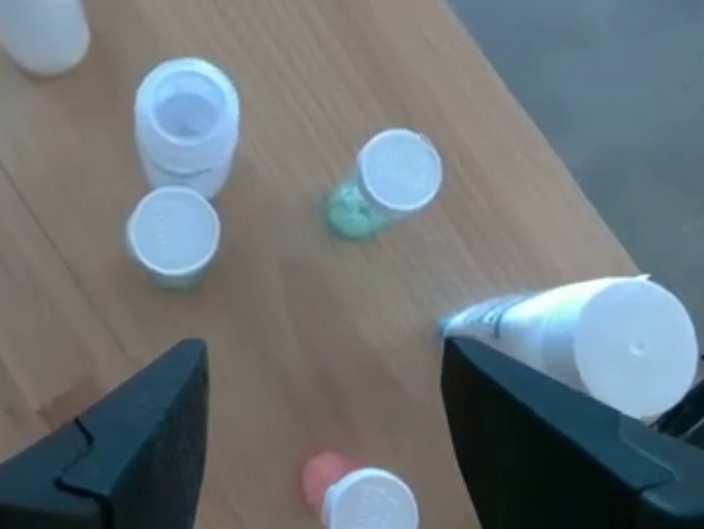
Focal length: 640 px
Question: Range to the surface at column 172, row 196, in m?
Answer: 0.183 metres

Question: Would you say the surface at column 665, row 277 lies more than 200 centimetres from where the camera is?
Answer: No

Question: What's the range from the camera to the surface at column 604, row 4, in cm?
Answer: 148.3 centimetres

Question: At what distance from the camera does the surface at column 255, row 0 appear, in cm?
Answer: 26.2 centimetres

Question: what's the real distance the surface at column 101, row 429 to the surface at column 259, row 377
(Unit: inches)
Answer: 6.9 inches

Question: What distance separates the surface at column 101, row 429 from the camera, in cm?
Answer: 6.8 centimetres

